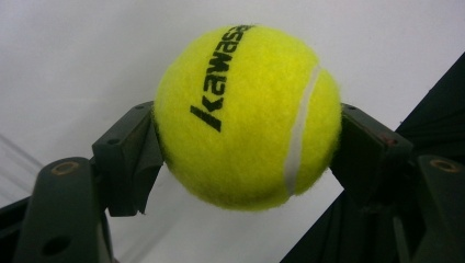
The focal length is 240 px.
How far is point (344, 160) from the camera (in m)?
0.10
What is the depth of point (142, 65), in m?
0.15
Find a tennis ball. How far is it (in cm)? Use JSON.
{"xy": [247, 103], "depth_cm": 7.0}
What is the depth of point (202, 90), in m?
0.07
